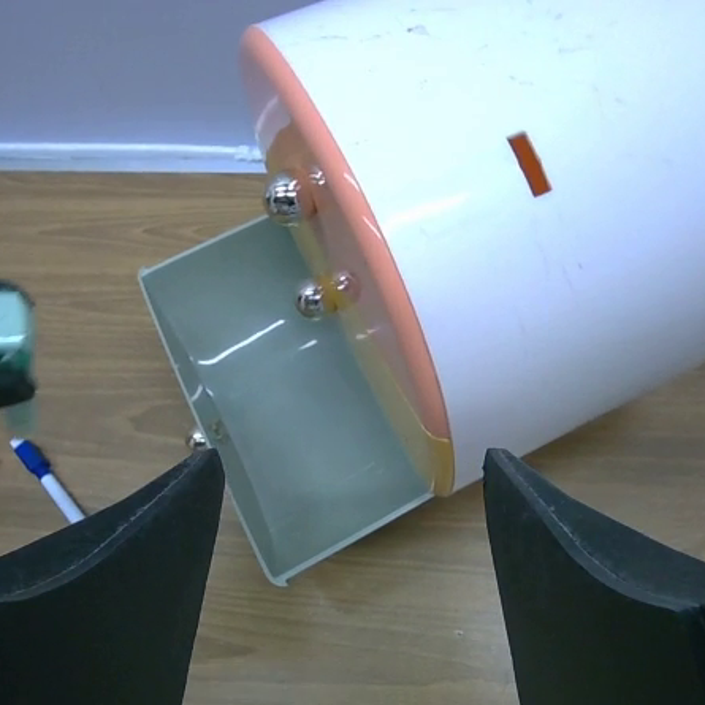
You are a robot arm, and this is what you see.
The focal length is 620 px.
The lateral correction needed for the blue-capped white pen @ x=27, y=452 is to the left.
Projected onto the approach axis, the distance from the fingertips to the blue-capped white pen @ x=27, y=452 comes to 16.6 cm.
